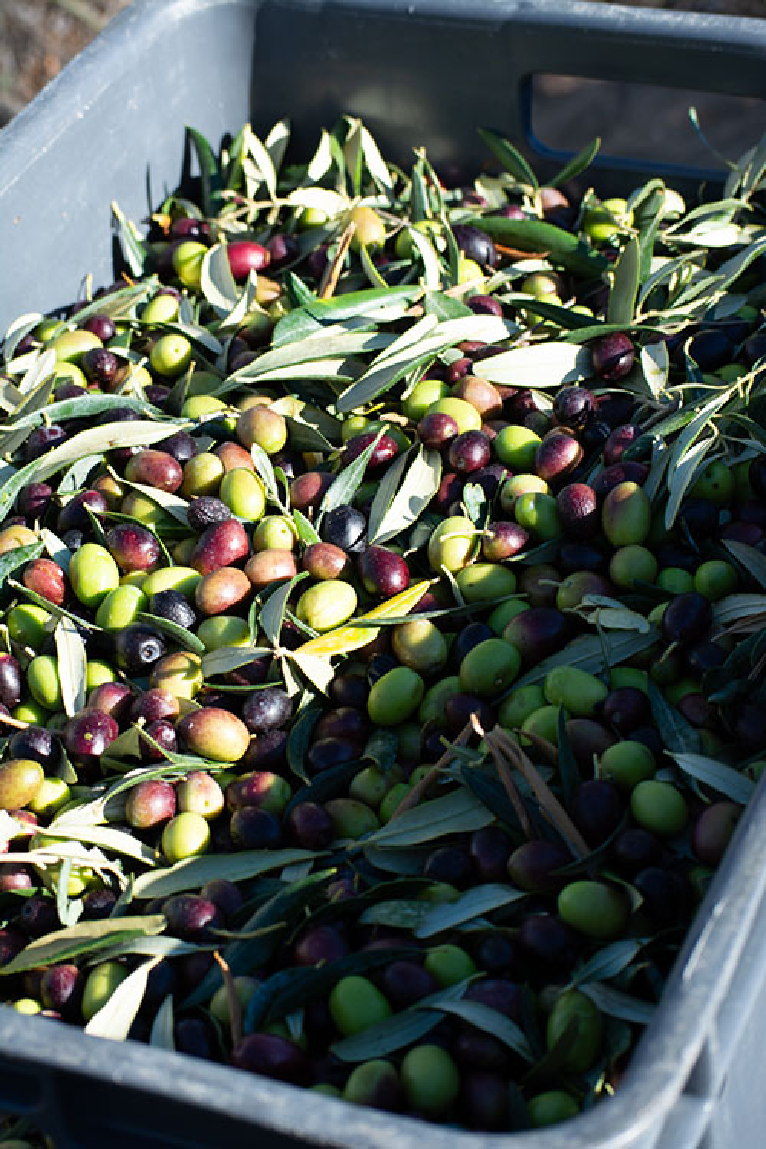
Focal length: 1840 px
Check the length of the olive at (271,1057). No need to be exact. Don't use digits.
Answer:
Two centimetres
how far is the olive twig at (541,791) from the stem at (431,774) in real life
No need to be exact. Don't use digits.
Answer:
Four centimetres
Using depth, how far is the green olive at (429,1079) from the olive at (271,1057)? No need to be exact. Don't use digits.
Answer:
Four centimetres
How big is the green leaf at (216,869) along its longest side? No need to be exact. Don't use digits.
Answer:
Six centimetres
